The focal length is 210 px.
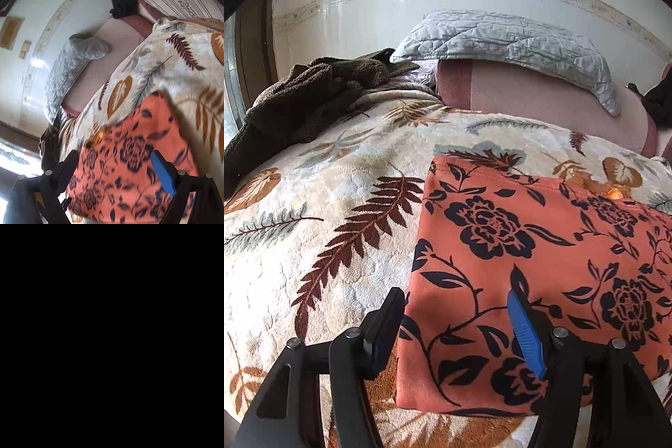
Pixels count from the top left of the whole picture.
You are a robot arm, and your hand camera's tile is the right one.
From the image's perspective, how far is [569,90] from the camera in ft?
1.423

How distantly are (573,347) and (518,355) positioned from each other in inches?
2.28

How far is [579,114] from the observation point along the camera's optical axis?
1.538 ft

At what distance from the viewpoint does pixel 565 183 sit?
241 millimetres

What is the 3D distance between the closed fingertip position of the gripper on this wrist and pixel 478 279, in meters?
0.023

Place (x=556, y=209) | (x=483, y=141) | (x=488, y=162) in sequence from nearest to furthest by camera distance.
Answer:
(x=556, y=209), (x=488, y=162), (x=483, y=141)

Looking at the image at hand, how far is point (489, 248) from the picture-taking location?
0.162 m

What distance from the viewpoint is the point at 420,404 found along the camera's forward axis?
8.2 centimetres

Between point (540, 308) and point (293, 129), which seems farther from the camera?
point (293, 129)

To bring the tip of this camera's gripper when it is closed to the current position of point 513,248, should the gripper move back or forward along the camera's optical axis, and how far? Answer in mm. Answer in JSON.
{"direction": "forward", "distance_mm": 38}

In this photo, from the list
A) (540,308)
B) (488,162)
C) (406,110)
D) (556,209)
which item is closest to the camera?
(540,308)

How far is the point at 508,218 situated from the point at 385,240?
0.118 metres

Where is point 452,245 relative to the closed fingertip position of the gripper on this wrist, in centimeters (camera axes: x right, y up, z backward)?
(0.0, 2.7, -3.2)

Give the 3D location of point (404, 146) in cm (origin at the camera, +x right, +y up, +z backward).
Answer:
(-7.0, 12.7, -32.5)

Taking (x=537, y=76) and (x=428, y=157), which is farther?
(x=537, y=76)

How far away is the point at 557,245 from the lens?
0.173 m

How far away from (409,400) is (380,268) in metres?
0.112

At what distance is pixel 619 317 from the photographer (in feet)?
0.395

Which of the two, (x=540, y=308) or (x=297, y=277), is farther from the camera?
(x=297, y=277)

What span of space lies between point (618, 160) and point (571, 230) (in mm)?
395

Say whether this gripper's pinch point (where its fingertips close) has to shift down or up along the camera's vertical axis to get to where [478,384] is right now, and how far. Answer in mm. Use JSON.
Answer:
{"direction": "down", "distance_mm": 45}

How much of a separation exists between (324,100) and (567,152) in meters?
0.552

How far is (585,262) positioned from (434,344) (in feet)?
0.482

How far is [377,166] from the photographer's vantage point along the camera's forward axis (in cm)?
26.5

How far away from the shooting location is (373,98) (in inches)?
17.62

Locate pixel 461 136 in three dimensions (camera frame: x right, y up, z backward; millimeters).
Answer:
(23, 159, -362)

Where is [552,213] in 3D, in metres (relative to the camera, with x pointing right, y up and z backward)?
(0.108, 0.011, -0.200)
